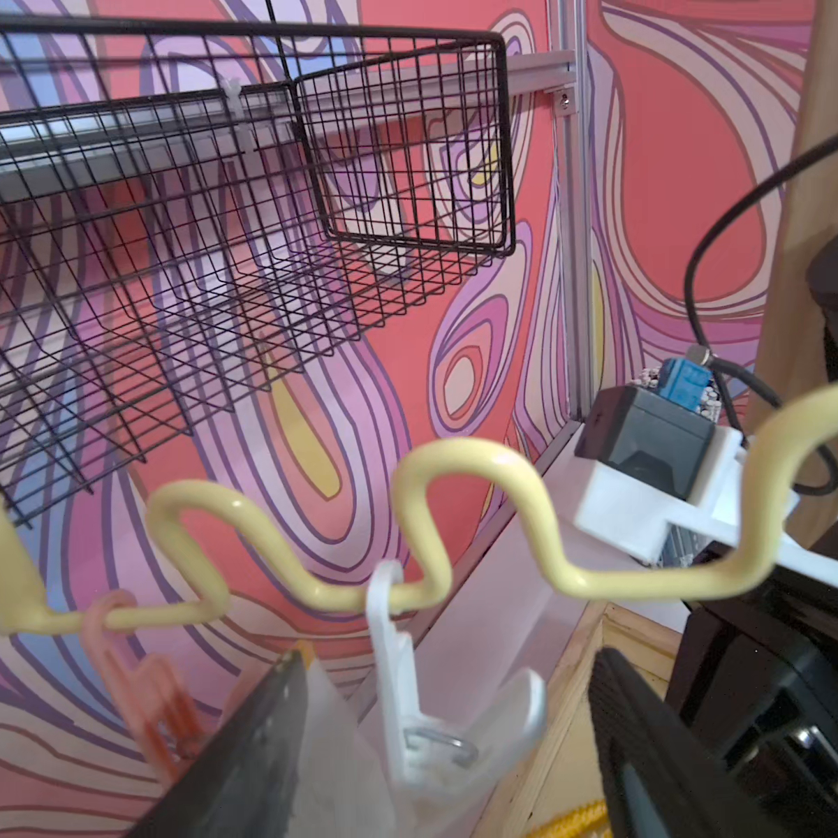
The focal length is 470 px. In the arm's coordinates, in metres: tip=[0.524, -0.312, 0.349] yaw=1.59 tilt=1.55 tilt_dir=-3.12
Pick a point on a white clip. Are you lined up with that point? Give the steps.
White clip: pixel (430, 726)
Spot straight below the gripper: (450, 676)
Offset right in the image ≈ -0.006 m
Offset up in the image ≈ -0.004 m
Image right, in the arm's axes = (cos(yaw), sin(yaw)) = (cos(1.59), sin(1.59)) = (-0.019, 1.000)
Image up, in the arm's axes = (-sin(yaw), cos(yaw)) = (-1.000, -0.019)
Move = offset right × image right + offset up × image up = -0.006 × (-0.019, 1.000) + (-0.004) × (-1.000, -0.019) = (0.004, -0.006) m
Target = tip + move = (0.524, -0.312) + (0.004, -0.006) = (0.528, -0.318) m
Length of the move = √(0.004² + (-0.006)²) = 0.007 m
Lined up (within 0.02 m)? 0.007 < 0.02, so yes
